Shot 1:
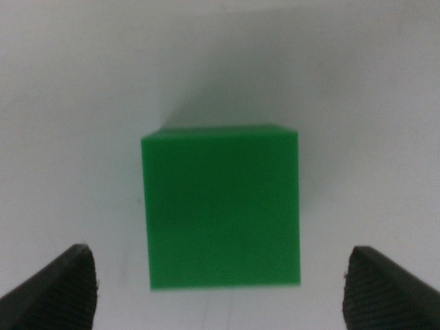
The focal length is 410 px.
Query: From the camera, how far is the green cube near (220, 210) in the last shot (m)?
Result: 0.137 m
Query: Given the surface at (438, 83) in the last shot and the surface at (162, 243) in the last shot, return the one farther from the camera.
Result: the surface at (438, 83) in the last shot
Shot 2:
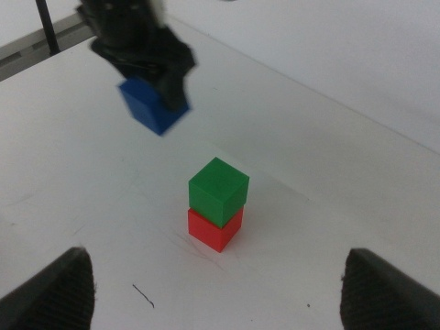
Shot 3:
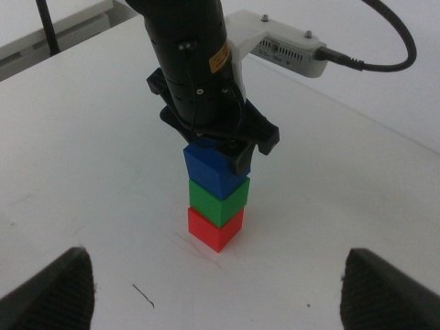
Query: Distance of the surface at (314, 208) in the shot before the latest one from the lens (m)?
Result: 0.572 m
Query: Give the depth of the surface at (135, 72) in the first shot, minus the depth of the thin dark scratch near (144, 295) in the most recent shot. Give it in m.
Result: -0.306 m
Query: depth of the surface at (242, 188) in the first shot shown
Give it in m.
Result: 0.136 m
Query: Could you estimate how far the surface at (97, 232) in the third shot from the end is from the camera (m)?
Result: 0.182 m
